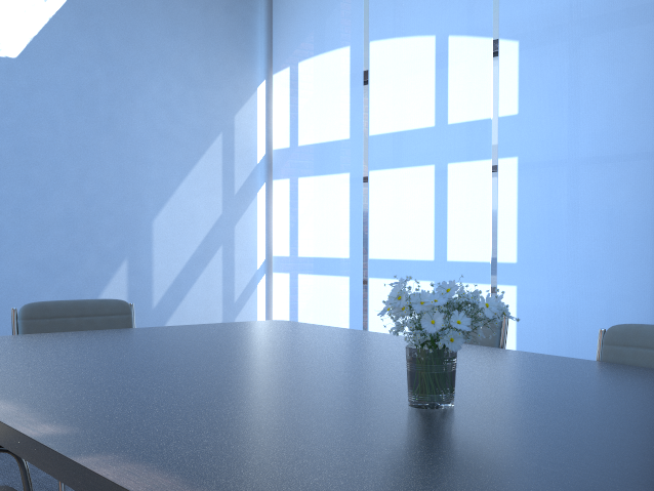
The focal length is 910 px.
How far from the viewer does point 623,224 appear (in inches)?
184

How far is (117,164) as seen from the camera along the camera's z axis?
22.4ft

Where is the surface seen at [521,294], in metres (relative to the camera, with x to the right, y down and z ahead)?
(1.14, 0.29, 5.26)

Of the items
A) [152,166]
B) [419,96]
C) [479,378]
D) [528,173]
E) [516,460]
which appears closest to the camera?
[516,460]

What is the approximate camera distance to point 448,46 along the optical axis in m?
5.77

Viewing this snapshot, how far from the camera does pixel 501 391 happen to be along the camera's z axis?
7.53 feet

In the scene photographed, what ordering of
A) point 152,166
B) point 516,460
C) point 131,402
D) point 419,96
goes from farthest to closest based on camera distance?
1. point 152,166
2. point 419,96
3. point 131,402
4. point 516,460

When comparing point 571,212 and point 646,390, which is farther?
point 571,212

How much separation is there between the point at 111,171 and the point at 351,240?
185cm

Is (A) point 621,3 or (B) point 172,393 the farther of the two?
(A) point 621,3

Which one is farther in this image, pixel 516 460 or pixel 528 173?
pixel 528 173

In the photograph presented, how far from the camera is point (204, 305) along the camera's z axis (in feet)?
23.8

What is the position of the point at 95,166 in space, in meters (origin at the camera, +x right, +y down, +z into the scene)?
(-1.68, -0.57, 6.74)

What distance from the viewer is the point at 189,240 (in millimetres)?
7170

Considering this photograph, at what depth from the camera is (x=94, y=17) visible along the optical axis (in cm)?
673

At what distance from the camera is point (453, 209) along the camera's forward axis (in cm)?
573

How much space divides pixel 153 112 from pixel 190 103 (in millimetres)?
323

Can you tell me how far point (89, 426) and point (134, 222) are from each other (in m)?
5.15

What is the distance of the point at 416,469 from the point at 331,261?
531 centimetres

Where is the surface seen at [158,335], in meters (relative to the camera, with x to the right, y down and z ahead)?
(-0.67, 0.36, 3.67)

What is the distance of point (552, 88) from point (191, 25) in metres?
3.24

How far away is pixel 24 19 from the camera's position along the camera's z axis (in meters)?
6.44

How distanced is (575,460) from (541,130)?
380 centimetres
